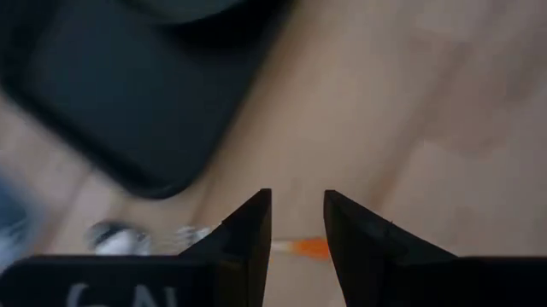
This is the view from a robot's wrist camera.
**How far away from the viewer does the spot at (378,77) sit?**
From the viewpoint of this photo, the spot at (378,77) is 225 mm away.

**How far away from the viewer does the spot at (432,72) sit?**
From the viewpoint of this photo, the spot at (432,72) is 215 mm away.

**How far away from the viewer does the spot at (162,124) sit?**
From the viewpoint of this photo, the spot at (162,124) is 273 mm away.

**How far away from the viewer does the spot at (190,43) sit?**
From the viewpoint of this photo, the spot at (190,43) is 277 mm away.

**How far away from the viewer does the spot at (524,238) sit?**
From the viewpoint of this photo, the spot at (524,238) is 186 mm away.

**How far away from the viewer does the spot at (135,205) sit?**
From the viewpoint of this photo, the spot at (135,205) is 269 mm away.

